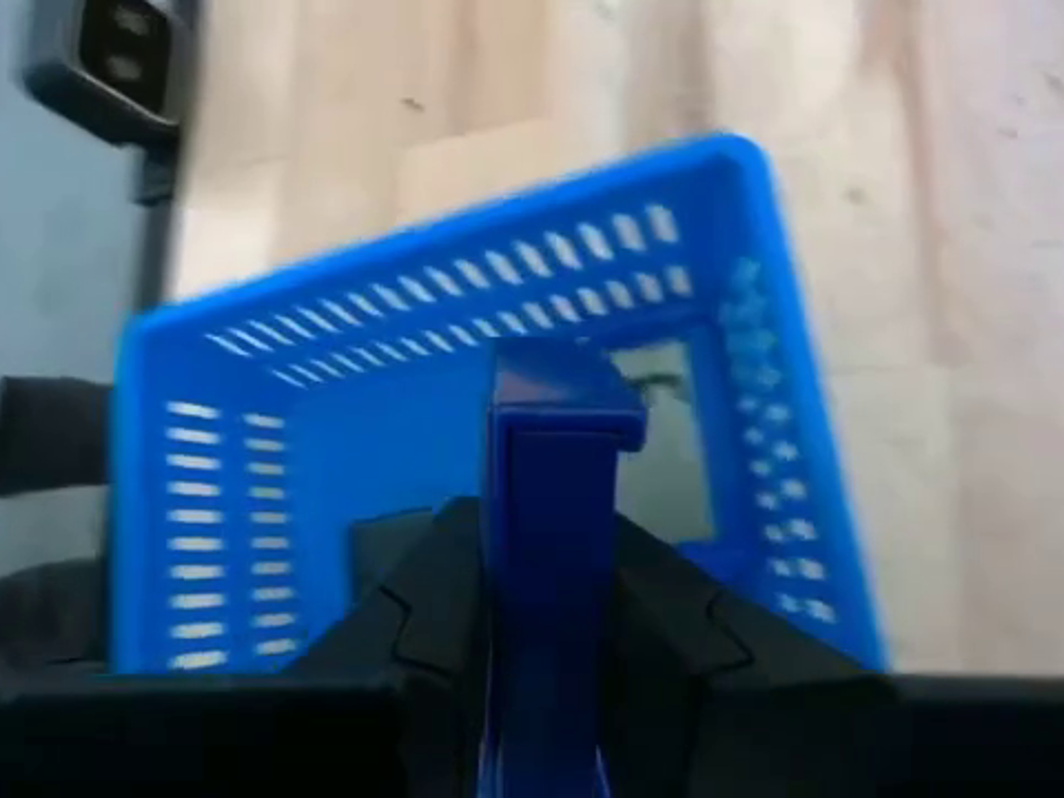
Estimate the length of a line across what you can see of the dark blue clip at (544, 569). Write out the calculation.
Physical span ~ 1.3 cm
Endpoints: (484, 566), (610, 574)
Span in pixels = sqrt((610 - 484)**2 + (574 - 566)**2) = 126 px
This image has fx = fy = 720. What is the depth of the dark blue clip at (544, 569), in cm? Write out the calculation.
Distance from the camera = focal length * physical span / span in pixels = 720 * 1.3 / 126 = 7.4 cm
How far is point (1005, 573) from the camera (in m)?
0.14
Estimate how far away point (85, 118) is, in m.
0.25
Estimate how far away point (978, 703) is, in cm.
3.4
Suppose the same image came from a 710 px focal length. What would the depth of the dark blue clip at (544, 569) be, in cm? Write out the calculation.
Distance from the camera = focal length * physical span / span in pixels = 710 * 1.3 / 126 = 7.3 cm
